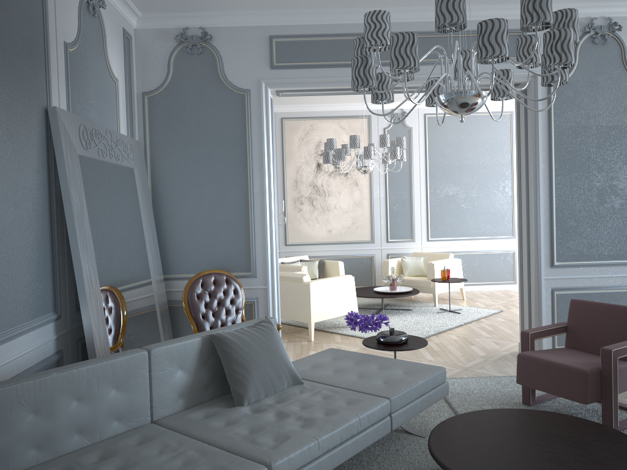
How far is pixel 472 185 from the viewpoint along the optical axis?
7.85 metres

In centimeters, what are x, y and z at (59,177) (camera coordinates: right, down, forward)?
(-124, -23, 265)

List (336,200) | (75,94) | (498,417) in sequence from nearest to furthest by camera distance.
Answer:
1. (498,417)
2. (75,94)
3. (336,200)

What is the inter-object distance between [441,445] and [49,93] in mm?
2454

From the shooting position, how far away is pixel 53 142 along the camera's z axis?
2644mm

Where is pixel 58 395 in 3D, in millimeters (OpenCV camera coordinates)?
(-942, 627, 2006)

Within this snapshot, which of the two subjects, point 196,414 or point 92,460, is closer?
point 92,460

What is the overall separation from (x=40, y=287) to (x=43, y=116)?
82cm

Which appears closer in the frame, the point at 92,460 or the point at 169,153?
the point at 92,460

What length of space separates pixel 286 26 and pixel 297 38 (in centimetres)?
13

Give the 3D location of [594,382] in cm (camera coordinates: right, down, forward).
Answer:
(149, 83, 288)

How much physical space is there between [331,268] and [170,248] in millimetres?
3390

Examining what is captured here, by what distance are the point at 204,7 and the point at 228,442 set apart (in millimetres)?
3095

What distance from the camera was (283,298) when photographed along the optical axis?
5451 millimetres

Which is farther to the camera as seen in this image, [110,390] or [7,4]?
[7,4]

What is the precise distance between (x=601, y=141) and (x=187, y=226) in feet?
10.7

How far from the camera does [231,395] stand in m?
2.60

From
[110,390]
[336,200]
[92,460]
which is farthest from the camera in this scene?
[336,200]

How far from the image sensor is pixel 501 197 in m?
7.85

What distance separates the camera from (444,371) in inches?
115

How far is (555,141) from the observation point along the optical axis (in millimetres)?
4193

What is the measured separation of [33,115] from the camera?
99.4 inches

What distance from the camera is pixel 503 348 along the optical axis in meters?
4.69
